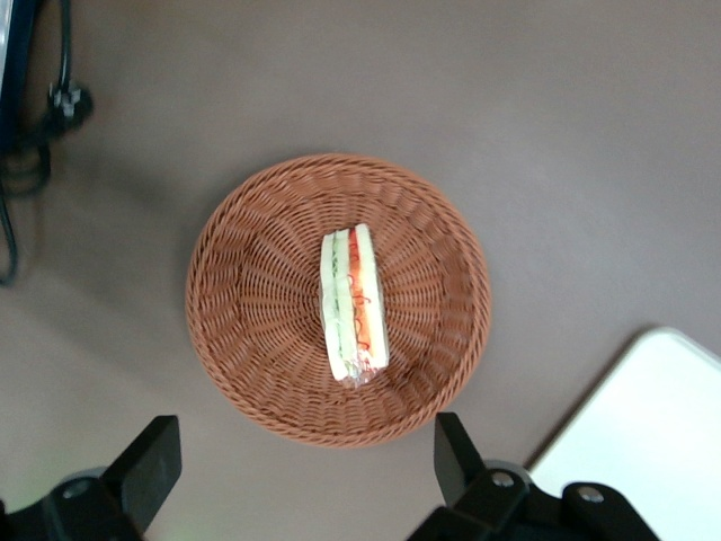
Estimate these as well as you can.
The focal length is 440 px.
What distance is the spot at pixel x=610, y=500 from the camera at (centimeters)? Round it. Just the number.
9
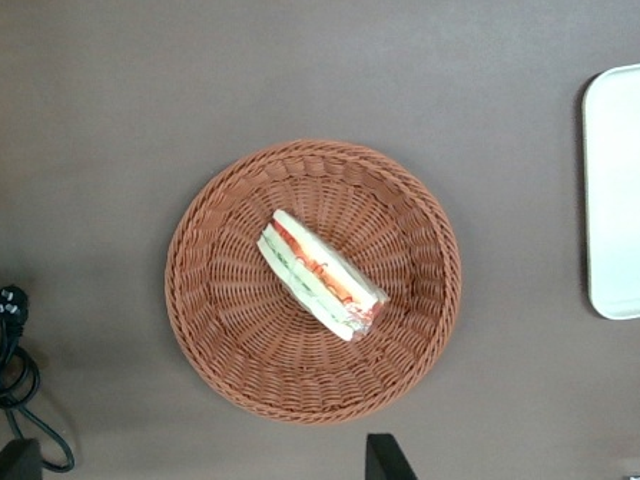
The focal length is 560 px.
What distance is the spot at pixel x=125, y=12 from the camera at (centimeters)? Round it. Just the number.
55
